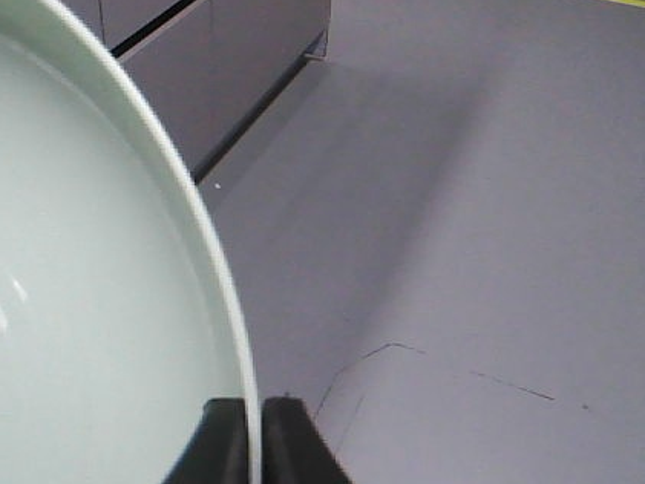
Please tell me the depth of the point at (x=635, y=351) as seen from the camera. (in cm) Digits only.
153.1
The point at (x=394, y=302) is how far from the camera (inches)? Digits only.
62.2
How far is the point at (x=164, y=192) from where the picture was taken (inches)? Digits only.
5.3
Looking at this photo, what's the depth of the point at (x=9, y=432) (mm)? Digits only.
142
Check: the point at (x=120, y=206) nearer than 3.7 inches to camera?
no
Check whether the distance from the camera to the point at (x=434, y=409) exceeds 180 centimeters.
no
